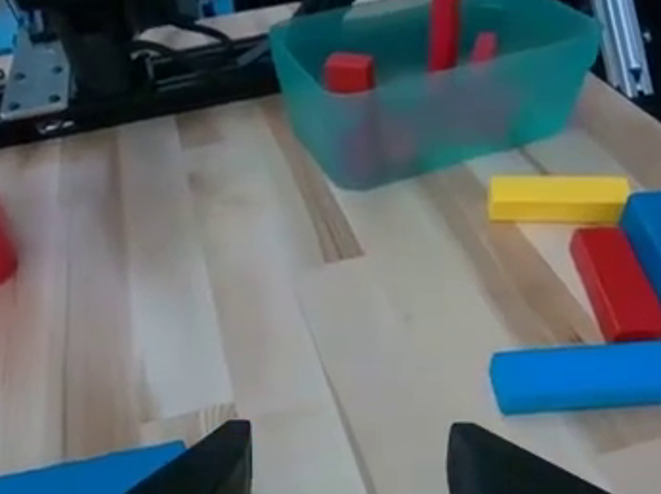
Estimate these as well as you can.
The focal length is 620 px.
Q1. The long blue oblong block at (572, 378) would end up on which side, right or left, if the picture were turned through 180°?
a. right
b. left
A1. b.

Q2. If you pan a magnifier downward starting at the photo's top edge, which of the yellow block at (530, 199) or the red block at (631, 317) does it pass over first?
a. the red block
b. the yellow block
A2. b.

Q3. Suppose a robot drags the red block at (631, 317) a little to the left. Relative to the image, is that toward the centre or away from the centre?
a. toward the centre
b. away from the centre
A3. a.

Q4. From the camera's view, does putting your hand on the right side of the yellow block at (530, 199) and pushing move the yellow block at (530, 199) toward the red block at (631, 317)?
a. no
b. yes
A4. a.

